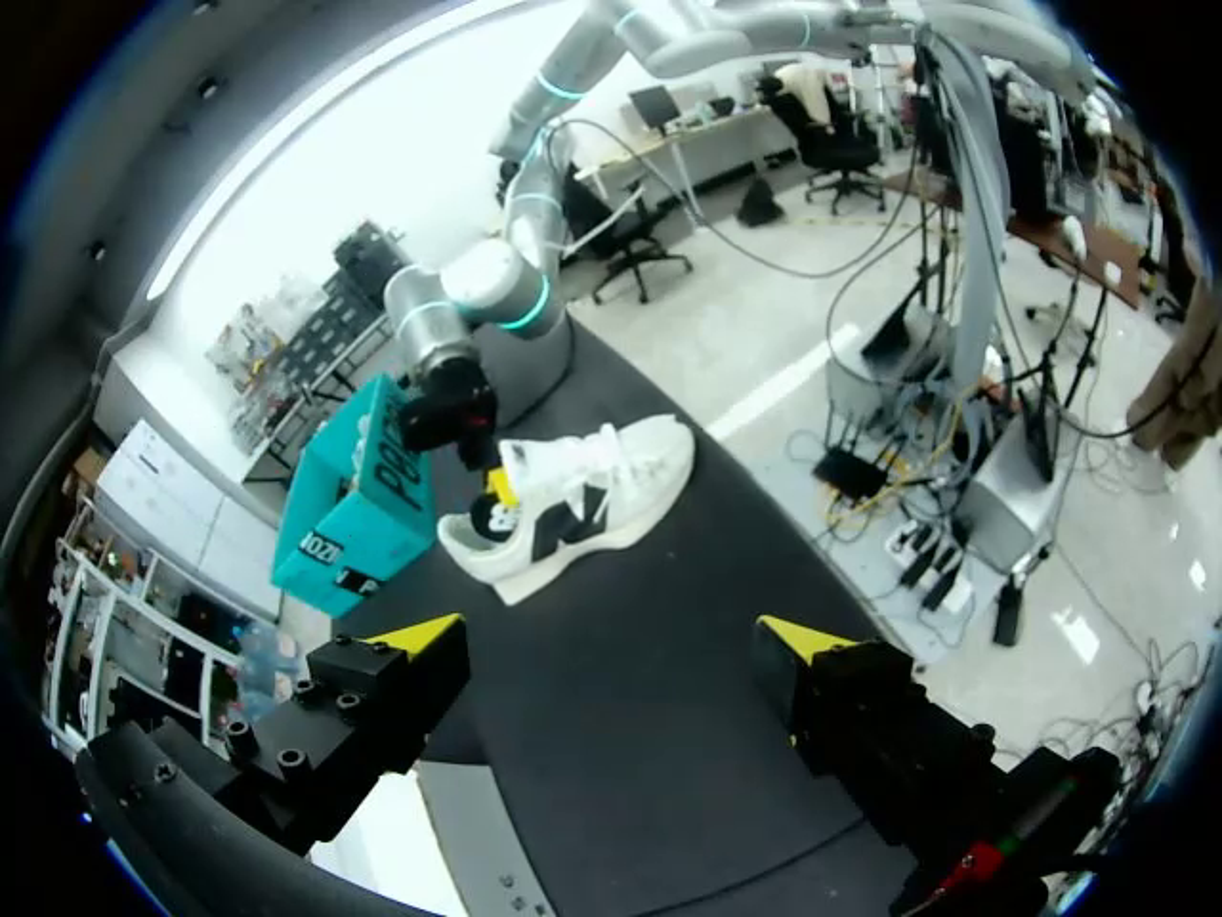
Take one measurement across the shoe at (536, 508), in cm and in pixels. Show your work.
True span ≈ 28.2 cm
Opposite edges: (450, 551), (689, 432)
Span in the image = √((689 − 450)² + (551 − 432)²) = 267 px
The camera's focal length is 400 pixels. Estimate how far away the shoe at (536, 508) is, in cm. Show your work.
Depth = focal length × true span ÷ span in the image = 400 × 28.2 ÷ 267 = 42.2 cm
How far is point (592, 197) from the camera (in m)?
1.834
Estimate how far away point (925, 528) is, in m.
0.775
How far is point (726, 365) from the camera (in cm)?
164.2
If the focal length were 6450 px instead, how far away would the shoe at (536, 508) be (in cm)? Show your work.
Depth = focal length × true span ÷ span in the image = 6450 × 28.2 ÷ 267 = 681.2 cm
